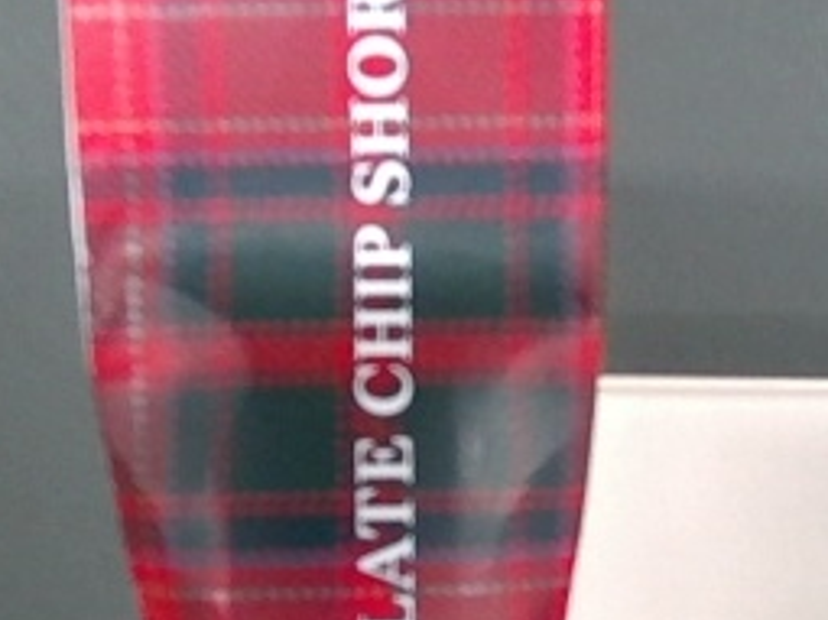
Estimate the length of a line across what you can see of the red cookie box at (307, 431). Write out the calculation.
True size: about 3.8 cm
Opposite edges: (102, 431), (592, 431)
Size in the image = 592 - 102 = 490 px
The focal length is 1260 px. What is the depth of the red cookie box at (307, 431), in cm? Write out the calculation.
Depth = focal length * true size / size in the image = 1260 * 3.8 / 490 = 9.8 cm
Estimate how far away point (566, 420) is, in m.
0.10
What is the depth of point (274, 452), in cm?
9.7
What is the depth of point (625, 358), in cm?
41.8
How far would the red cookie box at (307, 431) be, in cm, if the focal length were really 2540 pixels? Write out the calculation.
Depth = focal length * true size / size in the image = 2540 * 3.8 / 490 = 19.7 cm
